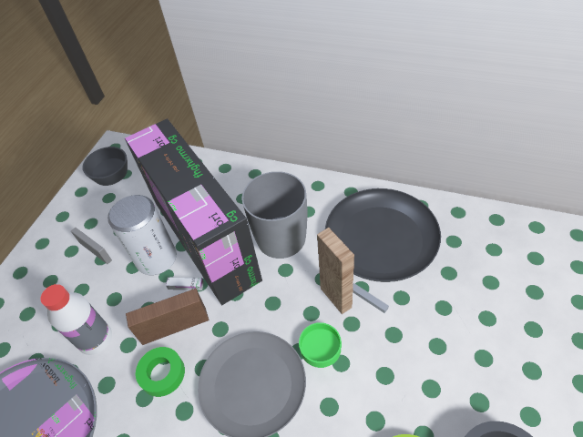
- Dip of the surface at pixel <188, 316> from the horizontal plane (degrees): 90
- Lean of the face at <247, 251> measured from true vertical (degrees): 0
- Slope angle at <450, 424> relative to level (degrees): 0
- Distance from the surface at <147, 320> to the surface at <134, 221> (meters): 0.135
